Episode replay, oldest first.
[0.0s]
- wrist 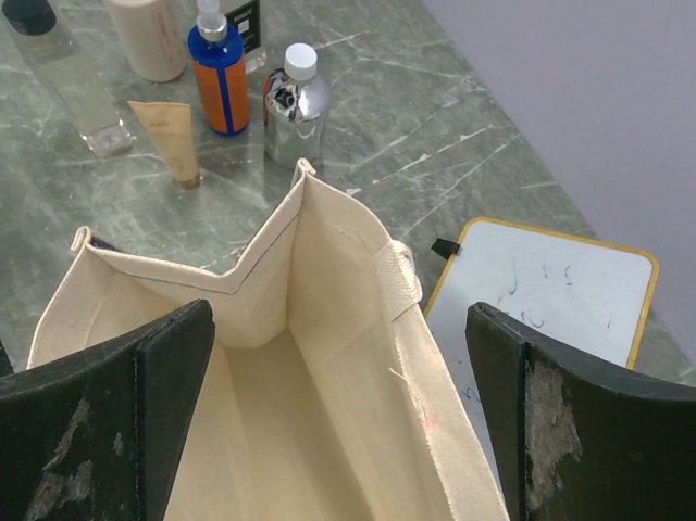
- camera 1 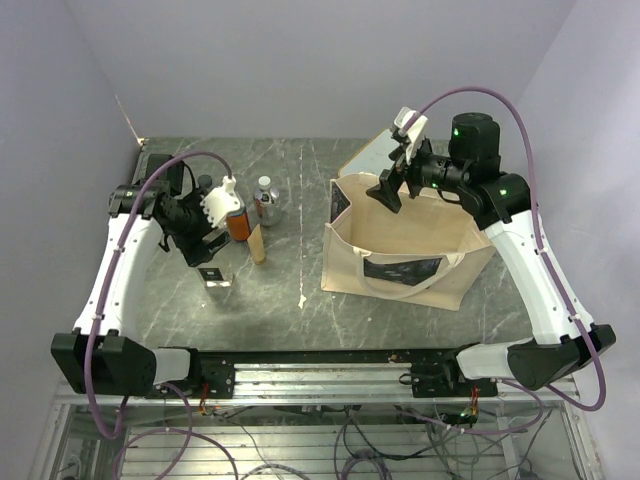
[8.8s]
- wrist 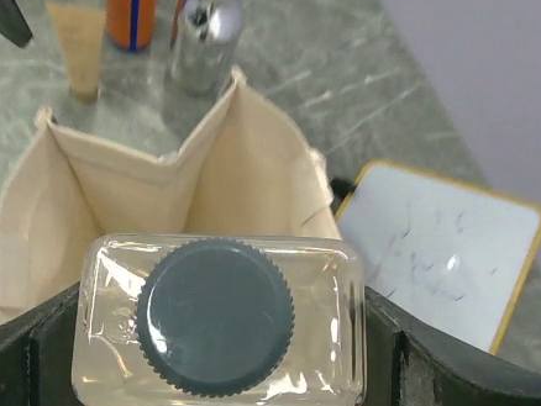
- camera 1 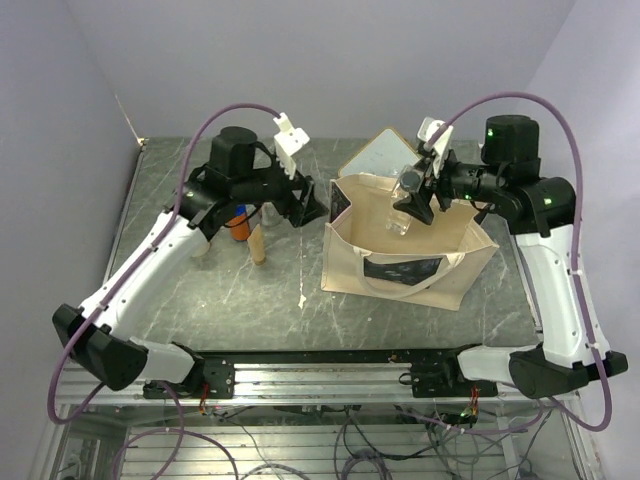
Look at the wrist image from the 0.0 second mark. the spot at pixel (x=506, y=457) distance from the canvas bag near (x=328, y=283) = 22 centimetres
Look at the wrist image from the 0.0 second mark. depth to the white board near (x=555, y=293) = 46 centimetres
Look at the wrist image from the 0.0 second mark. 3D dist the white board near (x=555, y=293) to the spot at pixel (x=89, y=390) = 47 centimetres
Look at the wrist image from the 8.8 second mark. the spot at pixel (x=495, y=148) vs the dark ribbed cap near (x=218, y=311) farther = The spot at pixel (x=495, y=148)
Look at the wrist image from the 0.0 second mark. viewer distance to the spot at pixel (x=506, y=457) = 11 centimetres
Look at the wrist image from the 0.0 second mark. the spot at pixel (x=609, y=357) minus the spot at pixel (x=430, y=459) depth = 18 centimetres
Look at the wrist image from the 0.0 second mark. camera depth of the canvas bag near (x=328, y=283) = 32 centimetres
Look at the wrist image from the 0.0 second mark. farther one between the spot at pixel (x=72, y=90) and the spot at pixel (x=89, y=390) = The spot at pixel (x=72, y=90)
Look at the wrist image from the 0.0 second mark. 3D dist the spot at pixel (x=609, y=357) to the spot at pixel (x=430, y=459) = 27 centimetres
